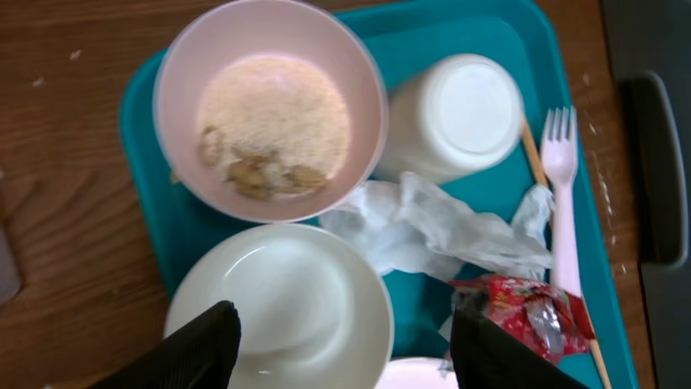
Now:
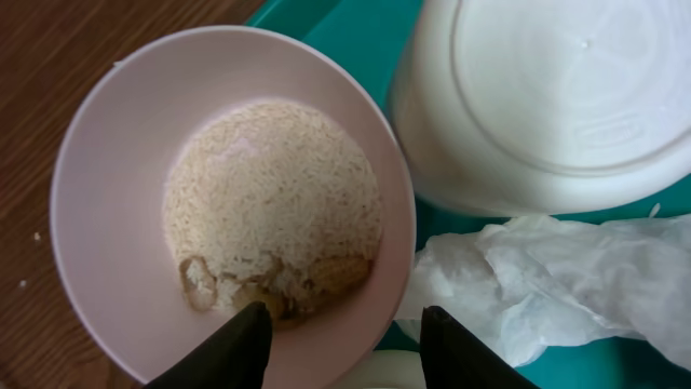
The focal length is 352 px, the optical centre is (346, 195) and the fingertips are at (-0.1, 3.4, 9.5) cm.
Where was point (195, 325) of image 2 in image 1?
[199, 172]
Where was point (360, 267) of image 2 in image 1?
[321, 180]
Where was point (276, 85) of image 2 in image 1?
[320, 58]
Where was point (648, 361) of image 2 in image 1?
[435, 294]
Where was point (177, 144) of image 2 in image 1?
[237, 56]
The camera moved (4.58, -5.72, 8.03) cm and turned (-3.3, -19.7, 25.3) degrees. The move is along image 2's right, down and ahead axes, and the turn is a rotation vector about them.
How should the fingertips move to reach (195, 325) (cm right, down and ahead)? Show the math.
Match in image 1: (199, 172)
Lens distortion: small
Without the rotation = (199, 172) rotated by (3.3, 19.7, -25.3) degrees = (324, 190)
Shift in y = 190 - 325 = -135 px
Pixels from centre = 190 - 195 = -5 px
Depth = (focal length * move down - pixels from centre * move ahead) / shift = (352 * (-5.72) - (-5) * 8.03) / (-135) = (-2013.44 - (-40.15)) / (-135) = -1973.29 / (-135) = 14.6 cm
Right of the camera = (x - centre x) * depth / focal length = (195 - 346) * 14.6 / 352 = -6.3 cm
Down from the camera = (y - centre y) * depth / focal length = (325 - 195) * 14.6 / 352 = 5.4 cm
From the fingertips = (right, down, depth) - fingertips = (-6.3, 5.4, 14.6) - (-0.1, 3.4, 9.5) = (-6.2, 2.0, 5.1) cm
If I closed now, would that point be between the fingertips? no
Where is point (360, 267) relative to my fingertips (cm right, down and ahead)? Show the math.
Match in image 1: (321, 180)
Lens distortion: small
Without the rotation = (321, 180) rotated by (3.3, 19.7, -25.3) degrees = (432, 145)
Shift in y = 145 - 267 = -122 px
Pixels from centre = 145 - 195 = -50 px
Depth = (focal length * move down - pixels from centre * move ahead) / shift = (352 * (-5.72) - (-50) * 8.03) / (-122) = (-2013.44 - (-401.5)) / (-122) = -1611.94 / (-122) = 13.2 cm
Right of the camera = (x - centre x) * depth / focal length = (360 - 346) * 13.2 / 352 = 0.5 cm
Down from the camera = (y - centre y) * depth / focal length = (267 - 195) * 13.2 / 352 = 2.7 cm
From the fingertips = (right, down, depth) - fingertips = (0.5, 2.7, 13.2) - (-0.1, 3.4, 9.5) = (0.6, -0.7, 3.7) cm
If I closed now, would that point be between the fingertips? no
